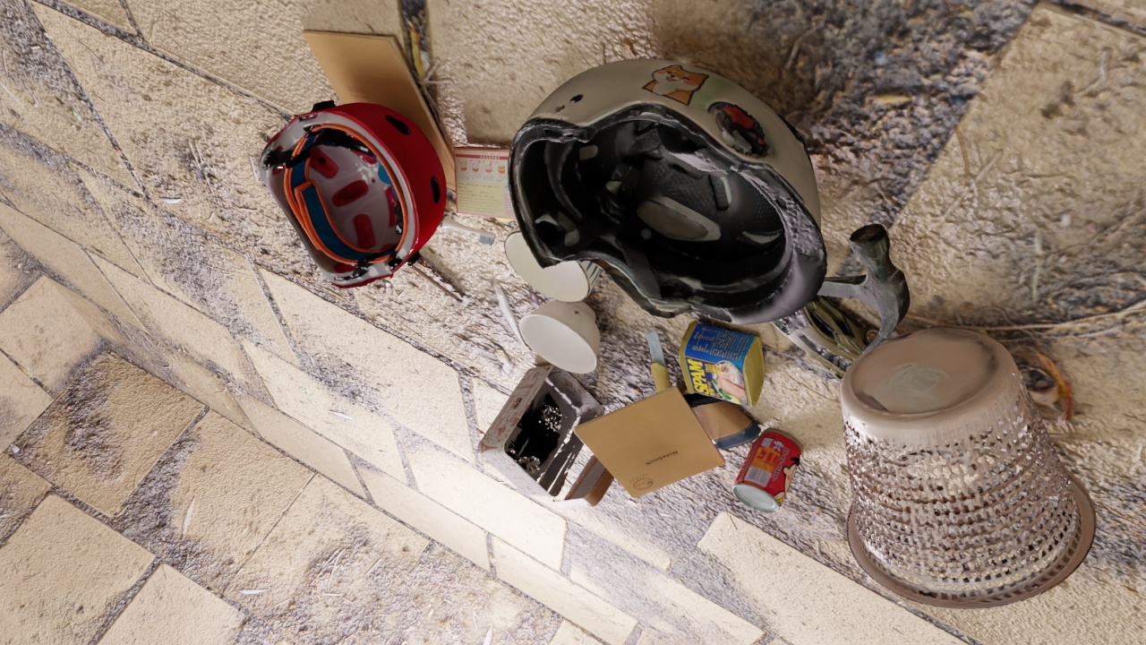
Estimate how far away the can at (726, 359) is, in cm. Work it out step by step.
Edge pixels: (678, 353), (764, 374)
True size ~ 10.6 cm
Apparent size = sqrt((764 - 678)**2 + (374 - 353)**2) = 89 px
Focal length ~ 820 px
Depth = focal length * true size / apparent size = 820 * 10.6 / 89 = 97.7 cm
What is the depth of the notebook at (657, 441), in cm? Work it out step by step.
Edge pixels: (575, 430), (723, 463)
True size ~ 20.7 cm
Apparent size = sqrt((723 - 575)**2 + (463 - 430)**2) = 152 px
Depth = focal length * true size / apparent size = 820 * 20.7 / 152 = 111.7 cm
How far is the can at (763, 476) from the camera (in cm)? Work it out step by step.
Edge pixels: (784, 432), (750, 508)
True size ~ 11.0 cm
Apparent size = sqrt((784 - 750)**2 + (508 - 432)**2) = 83 px
Depth = focal length * true size / apparent size = 820 * 11.0 / 83 = 108.7 cm
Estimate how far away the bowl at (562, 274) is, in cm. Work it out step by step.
Edge pixels: (504, 245), (594, 284)
True size ~ 11.5 cm
Apparent size = sqrt((594 - 504)**2 + (284 - 245)**2) = 98 px
Depth = focal length * true size / apparent size = 820 * 11.5 / 98 = 96.2 cm
